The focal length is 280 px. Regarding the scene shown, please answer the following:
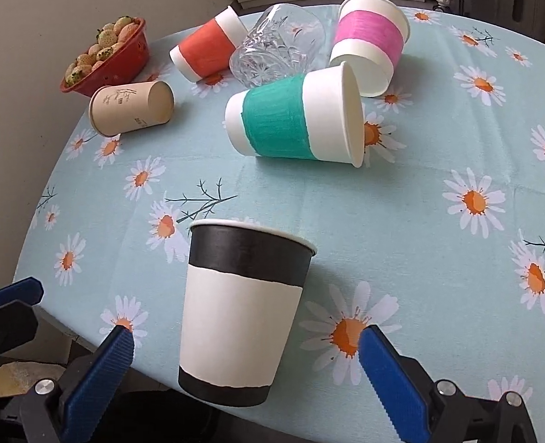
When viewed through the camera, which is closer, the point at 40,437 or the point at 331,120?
the point at 40,437

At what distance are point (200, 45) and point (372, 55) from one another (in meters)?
0.188

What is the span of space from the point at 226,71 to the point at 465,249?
0.312 m

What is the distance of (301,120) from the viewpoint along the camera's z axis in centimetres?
17.1

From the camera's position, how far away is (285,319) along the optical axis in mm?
139

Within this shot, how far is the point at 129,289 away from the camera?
0.728 ft

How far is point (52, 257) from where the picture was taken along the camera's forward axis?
0.278m

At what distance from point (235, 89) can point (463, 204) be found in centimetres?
25.0

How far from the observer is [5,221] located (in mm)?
451

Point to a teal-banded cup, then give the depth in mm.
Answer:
(293,117), 172 mm

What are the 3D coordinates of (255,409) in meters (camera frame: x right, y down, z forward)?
(-0.008, 0.122, 0.155)

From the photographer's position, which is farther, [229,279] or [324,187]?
[324,187]

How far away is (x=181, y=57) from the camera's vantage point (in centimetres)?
27.4

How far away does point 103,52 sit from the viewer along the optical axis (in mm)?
339

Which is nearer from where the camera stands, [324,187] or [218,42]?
[324,187]

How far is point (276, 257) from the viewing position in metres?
0.132

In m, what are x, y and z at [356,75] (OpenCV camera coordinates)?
(0.074, -0.126, 0.213)

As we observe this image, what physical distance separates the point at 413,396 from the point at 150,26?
46.19 inches
